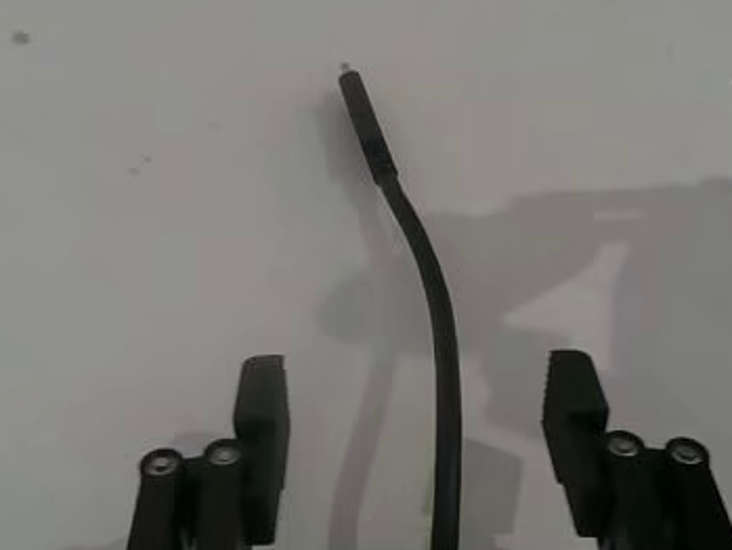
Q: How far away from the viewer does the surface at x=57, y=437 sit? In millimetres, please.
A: 207
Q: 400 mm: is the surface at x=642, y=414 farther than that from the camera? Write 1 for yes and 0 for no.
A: 0
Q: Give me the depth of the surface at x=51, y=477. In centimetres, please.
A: 20.1
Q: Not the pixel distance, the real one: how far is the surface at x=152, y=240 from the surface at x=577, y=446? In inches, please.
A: 5.3
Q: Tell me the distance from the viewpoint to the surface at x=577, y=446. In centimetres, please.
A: 15.1
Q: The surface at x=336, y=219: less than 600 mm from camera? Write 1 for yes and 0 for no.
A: 1
